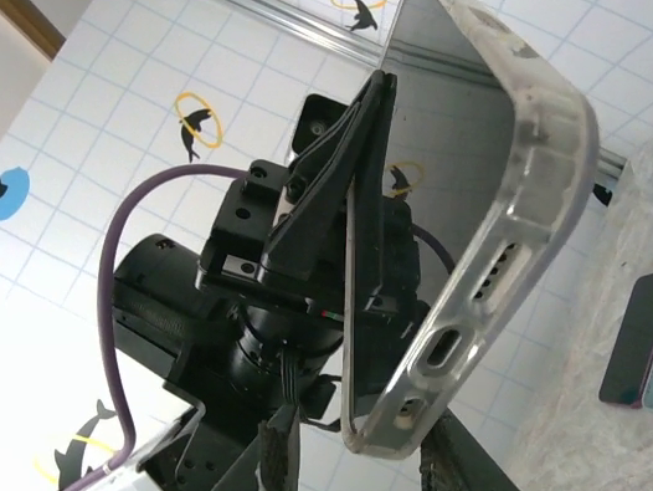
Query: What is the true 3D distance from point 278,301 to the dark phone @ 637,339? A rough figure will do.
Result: approx. 17 inches
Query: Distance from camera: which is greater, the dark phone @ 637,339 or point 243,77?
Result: point 243,77
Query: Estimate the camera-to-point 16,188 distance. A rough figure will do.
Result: approx. 32 inches
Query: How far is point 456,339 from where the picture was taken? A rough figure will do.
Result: approx. 3 inches
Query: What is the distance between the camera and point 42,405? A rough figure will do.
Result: approx. 30 inches
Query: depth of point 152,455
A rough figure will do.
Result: approx. 11 inches
